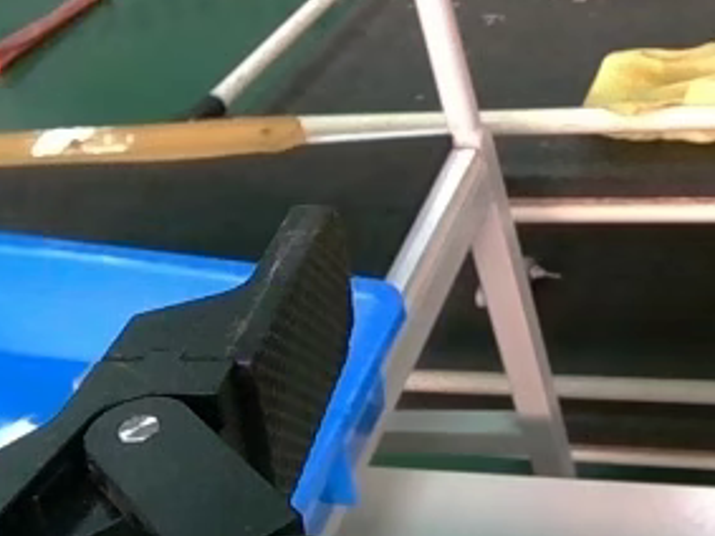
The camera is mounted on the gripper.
> How far into the scene is the point at 627,400, counting from the camera? Tell me briefly.
About 1.3 m.
> Tell me the distance from the viewpoint to the point at 304,185. Answer in a sentence.
The depth is 0.8 m.
> What depth would a depth sensor at the camera report for the point at 31,251? Tell me briefly.
0.6 m or so.
> Give me the depth of the point at 392,69. Tell me briefly.
Close to 1.4 m.
> camera to the point at 433,519 distance pls
Answer in a sentence.
The depth is 0.8 m.
